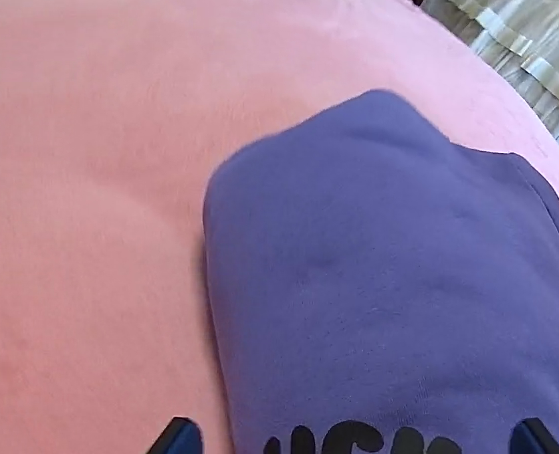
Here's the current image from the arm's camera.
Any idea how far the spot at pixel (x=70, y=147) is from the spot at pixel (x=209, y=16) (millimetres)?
~298 millimetres
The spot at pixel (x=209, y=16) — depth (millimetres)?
~460 millimetres
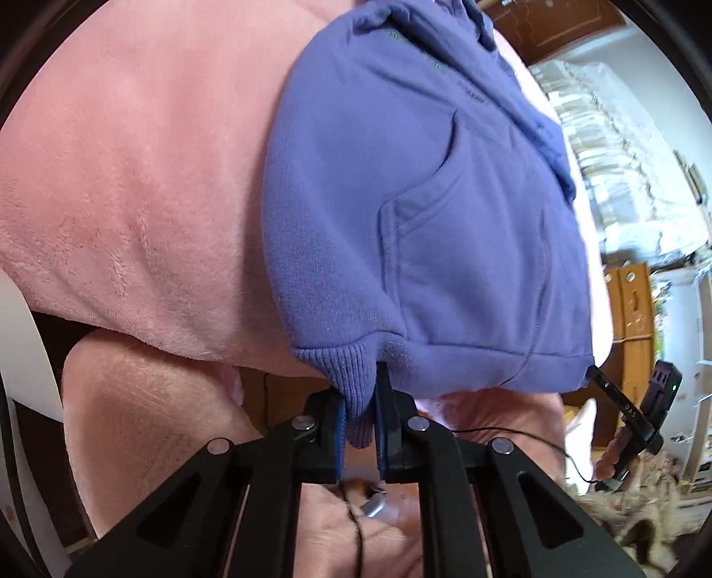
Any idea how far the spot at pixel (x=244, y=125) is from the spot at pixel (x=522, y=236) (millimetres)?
~232 millimetres
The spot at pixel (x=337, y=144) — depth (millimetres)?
~132 millimetres
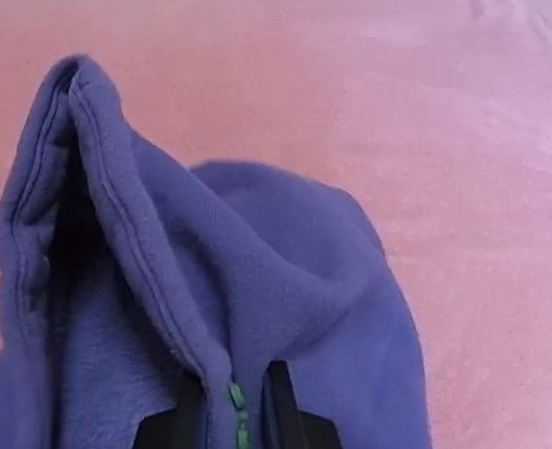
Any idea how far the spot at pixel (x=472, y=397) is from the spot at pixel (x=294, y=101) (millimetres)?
~212 millimetres
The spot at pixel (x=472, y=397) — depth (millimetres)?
~197 millimetres
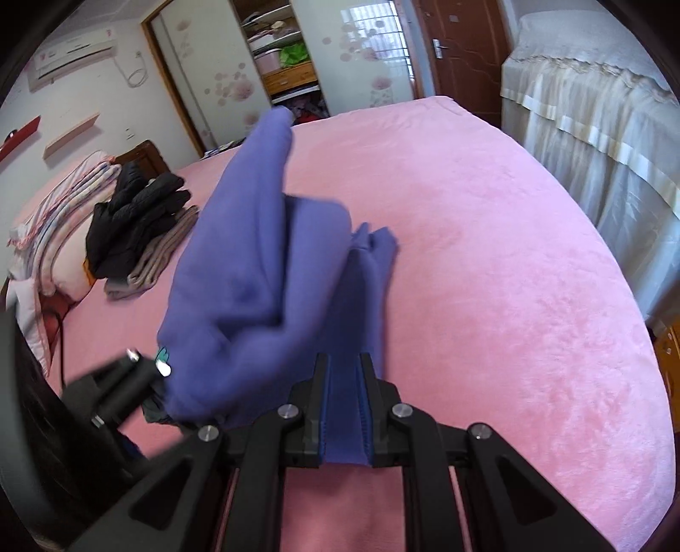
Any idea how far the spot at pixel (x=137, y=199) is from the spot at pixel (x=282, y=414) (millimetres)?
~623 millimetres
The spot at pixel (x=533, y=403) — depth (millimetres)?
~162 millimetres
